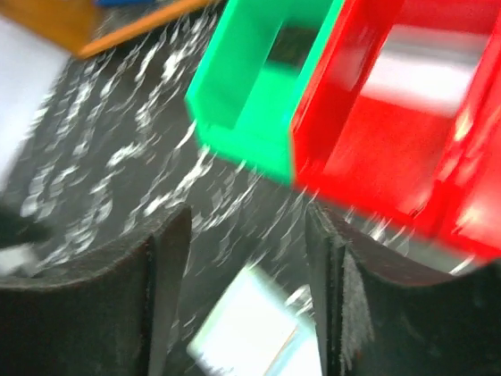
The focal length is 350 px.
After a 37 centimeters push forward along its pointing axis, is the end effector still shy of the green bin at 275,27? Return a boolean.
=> False
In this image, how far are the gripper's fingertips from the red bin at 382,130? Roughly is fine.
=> 21 centimeters
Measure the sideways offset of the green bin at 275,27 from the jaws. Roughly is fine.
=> Right by 2 centimeters
